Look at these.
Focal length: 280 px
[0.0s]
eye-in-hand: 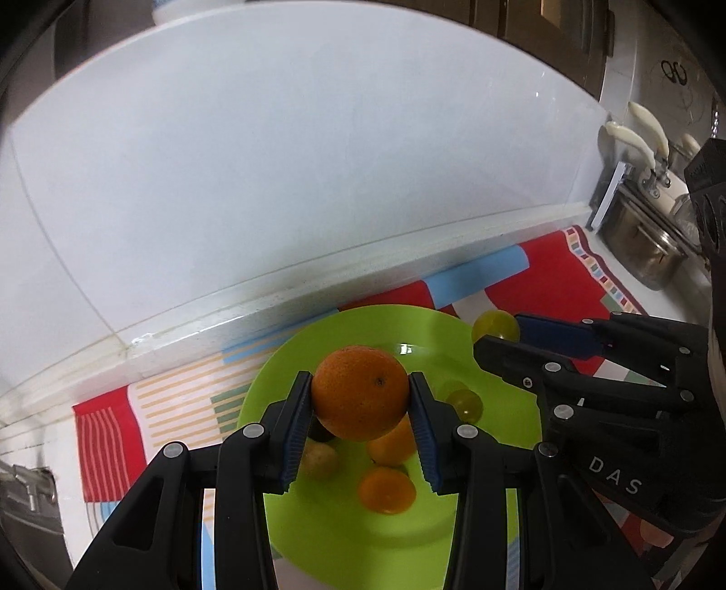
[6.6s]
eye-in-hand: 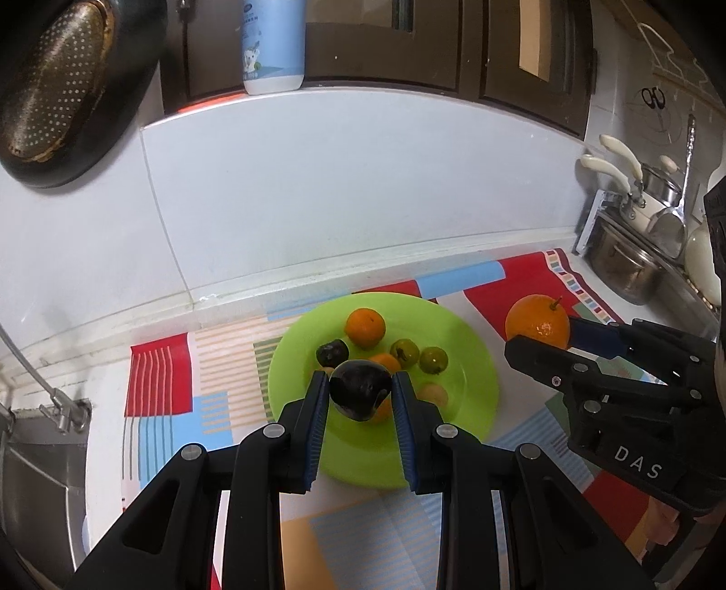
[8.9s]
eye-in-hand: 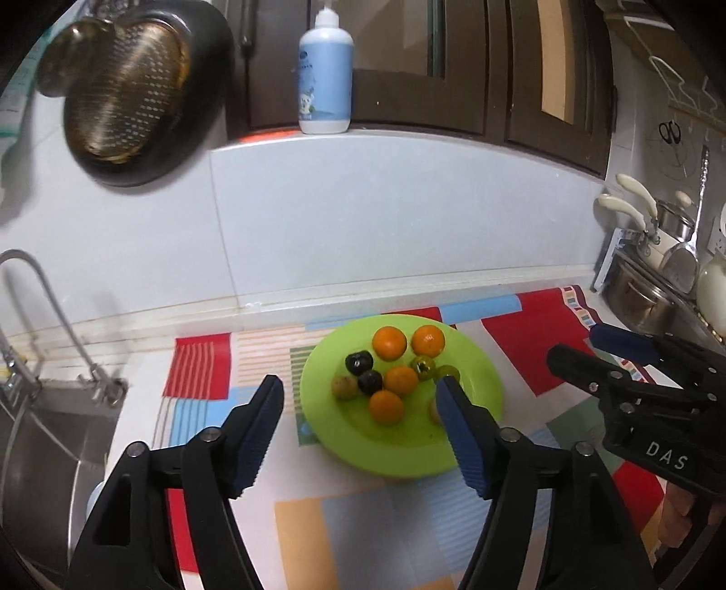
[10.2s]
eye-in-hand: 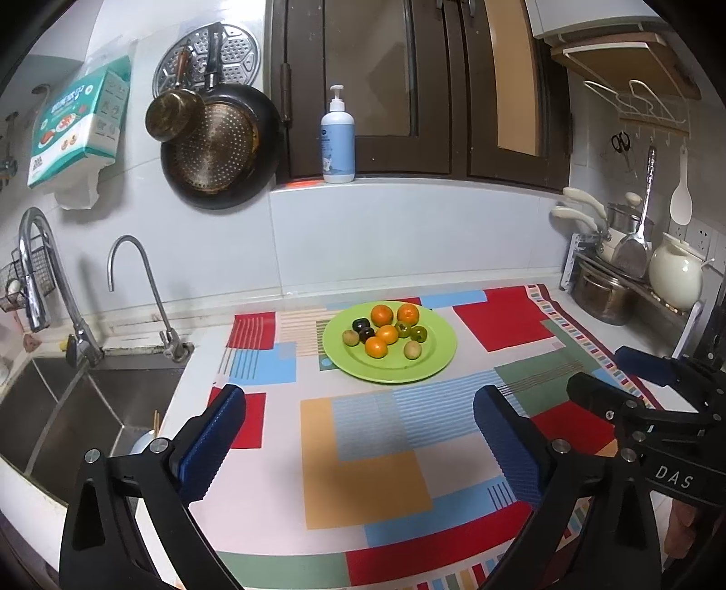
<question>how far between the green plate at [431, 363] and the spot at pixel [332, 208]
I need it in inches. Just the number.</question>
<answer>12.3</answer>
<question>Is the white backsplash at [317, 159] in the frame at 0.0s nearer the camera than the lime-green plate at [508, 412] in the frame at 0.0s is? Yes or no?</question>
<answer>Yes</answer>
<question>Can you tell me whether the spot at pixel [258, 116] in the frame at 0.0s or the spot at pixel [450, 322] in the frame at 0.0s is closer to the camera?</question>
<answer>spot at pixel [258, 116] in the frame at 0.0s</answer>
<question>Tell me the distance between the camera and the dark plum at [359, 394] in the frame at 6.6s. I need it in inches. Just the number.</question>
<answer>4.5</answer>
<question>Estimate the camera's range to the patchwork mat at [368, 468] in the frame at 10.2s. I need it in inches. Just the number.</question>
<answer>10.6</answer>
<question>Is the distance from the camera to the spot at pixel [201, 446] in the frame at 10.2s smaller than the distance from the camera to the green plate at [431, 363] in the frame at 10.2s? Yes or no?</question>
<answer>Yes</answer>
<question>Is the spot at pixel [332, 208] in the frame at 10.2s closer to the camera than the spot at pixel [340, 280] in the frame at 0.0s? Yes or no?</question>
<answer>No</answer>
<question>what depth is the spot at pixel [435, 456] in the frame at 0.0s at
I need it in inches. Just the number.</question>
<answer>2.7</answer>
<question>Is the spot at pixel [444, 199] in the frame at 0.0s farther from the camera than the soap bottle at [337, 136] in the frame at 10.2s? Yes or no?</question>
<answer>No</answer>
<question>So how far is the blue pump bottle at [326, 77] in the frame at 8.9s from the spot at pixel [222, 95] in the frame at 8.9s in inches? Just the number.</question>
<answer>4.2</answer>
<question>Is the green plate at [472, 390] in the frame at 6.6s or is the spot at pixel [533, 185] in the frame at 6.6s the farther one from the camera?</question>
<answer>spot at pixel [533, 185] in the frame at 6.6s</answer>
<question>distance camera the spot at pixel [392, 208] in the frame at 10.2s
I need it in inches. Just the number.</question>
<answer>19.2</answer>
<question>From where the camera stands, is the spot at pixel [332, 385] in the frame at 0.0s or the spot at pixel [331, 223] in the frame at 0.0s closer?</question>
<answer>spot at pixel [332, 385] in the frame at 0.0s</answer>
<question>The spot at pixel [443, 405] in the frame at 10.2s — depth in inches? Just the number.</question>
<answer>13.5</answer>
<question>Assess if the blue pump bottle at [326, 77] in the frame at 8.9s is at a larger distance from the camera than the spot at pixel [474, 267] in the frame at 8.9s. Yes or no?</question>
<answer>No</answer>
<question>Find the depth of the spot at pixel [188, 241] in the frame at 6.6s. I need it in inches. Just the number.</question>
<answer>9.4</answer>
